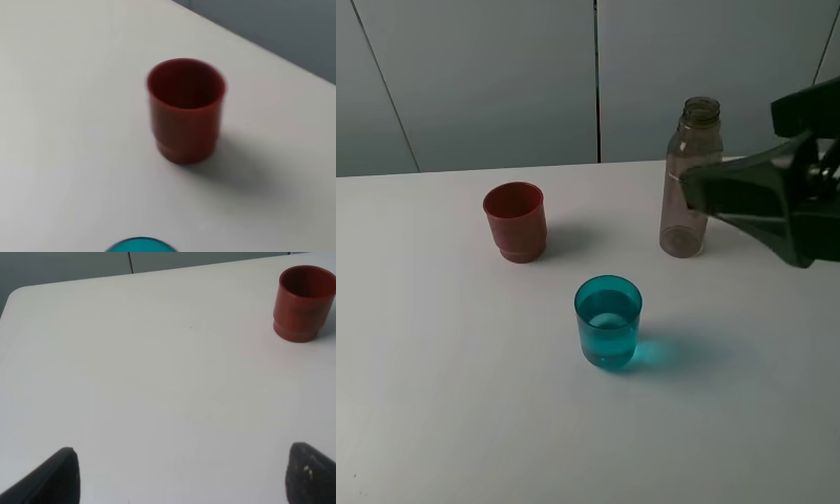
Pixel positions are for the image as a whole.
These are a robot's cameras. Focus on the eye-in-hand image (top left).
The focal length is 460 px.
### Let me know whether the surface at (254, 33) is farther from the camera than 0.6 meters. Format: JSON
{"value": true}

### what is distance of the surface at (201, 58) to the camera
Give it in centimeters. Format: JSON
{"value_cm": 63.3}

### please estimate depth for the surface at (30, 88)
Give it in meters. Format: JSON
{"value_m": 0.577}

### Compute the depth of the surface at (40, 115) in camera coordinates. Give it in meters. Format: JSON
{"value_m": 0.547}

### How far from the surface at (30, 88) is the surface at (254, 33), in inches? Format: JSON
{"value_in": 17.4}

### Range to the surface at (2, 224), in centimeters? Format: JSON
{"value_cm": 44.9}

